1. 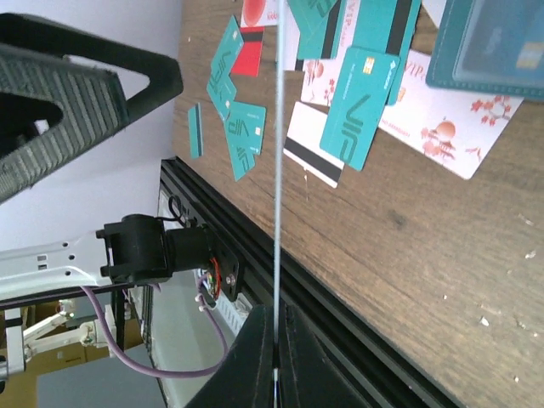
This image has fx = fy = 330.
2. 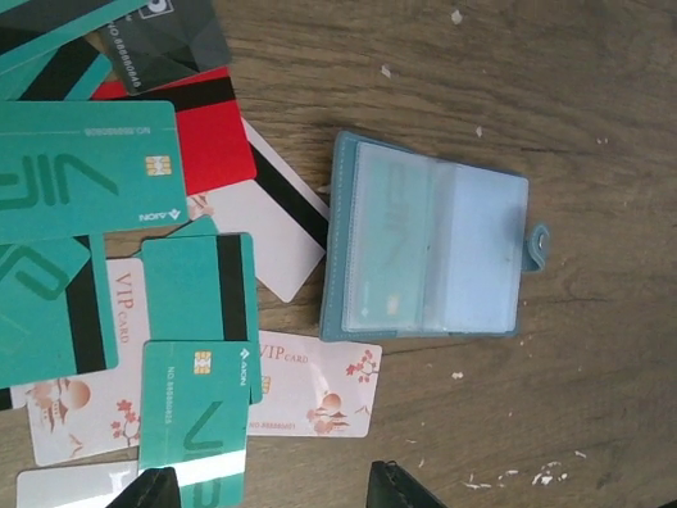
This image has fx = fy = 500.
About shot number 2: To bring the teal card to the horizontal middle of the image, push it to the right.
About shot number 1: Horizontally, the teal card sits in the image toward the right.
